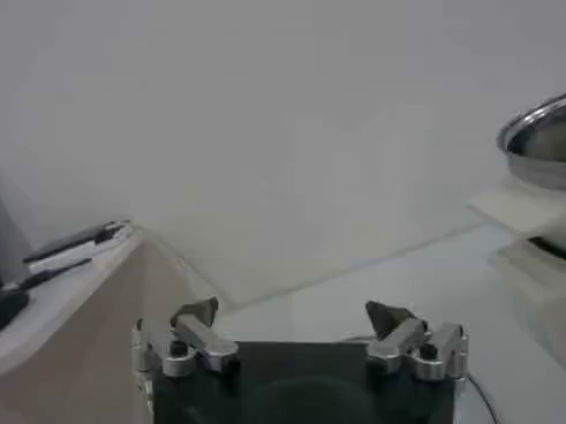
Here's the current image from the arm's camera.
point (x=538, y=240) depth estimate: 0.30m
point (x=421, y=178) depth value: 0.63m
point (x=550, y=251) depth value: 0.28m
camera-to-point (x=75, y=42) distance: 0.59m
d_depth(point (x=92, y=340), point (x=482, y=127)): 0.17m
depth reading for point (x=10, y=33): 0.59m
